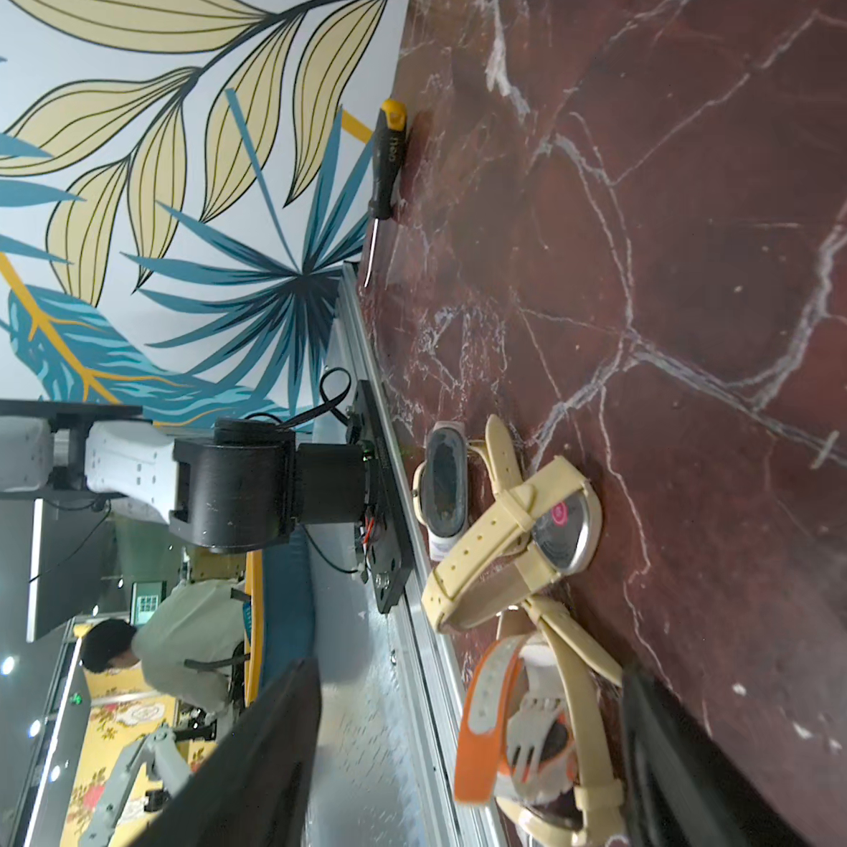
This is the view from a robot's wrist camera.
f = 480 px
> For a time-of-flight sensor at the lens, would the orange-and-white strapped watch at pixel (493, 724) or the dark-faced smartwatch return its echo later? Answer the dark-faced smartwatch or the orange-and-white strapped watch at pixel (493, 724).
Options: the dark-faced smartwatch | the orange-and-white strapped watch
the dark-faced smartwatch
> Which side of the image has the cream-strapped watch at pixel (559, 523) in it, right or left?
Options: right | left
right
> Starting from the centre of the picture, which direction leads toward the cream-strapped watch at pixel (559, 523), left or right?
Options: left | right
right
